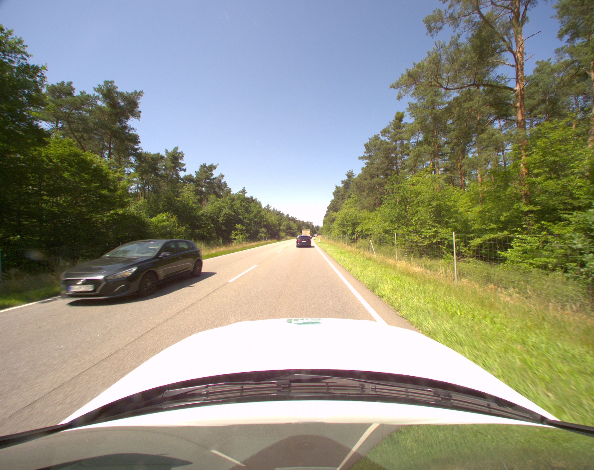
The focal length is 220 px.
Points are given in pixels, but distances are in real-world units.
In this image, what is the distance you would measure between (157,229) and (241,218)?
24.7m

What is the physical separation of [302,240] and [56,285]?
811 inches

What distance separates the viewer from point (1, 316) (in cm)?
448

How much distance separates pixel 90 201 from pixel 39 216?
2.64 metres

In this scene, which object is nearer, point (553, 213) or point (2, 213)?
point (553, 213)

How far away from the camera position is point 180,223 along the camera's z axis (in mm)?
33375

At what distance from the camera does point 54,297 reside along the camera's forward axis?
5785 millimetres

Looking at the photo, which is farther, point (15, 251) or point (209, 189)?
point (209, 189)

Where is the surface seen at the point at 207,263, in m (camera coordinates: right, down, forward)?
(-3.85, 1.22, 9.15)

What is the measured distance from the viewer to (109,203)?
16.9 meters

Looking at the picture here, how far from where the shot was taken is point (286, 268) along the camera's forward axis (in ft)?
33.7

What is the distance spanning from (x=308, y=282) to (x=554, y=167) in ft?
50.6

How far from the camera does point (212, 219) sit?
40.5 metres

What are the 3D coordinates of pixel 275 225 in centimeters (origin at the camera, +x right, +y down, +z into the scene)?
(-784, -257, 6726)

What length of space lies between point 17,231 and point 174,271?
665 inches

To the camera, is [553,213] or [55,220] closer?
[553,213]

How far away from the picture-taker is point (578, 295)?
603 cm

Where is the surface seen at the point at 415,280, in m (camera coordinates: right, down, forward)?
(3.67, 1.47, 7.11)

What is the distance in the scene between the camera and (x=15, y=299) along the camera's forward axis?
565cm

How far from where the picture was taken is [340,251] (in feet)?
60.0

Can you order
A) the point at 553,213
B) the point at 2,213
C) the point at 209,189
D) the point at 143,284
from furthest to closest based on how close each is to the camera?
1. the point at 209,189
2. the point at 2,213
3. the point at 553,213
4. the point at 143,284

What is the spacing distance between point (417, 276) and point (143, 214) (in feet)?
70.6

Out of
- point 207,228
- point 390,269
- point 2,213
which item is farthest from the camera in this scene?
point 207,228
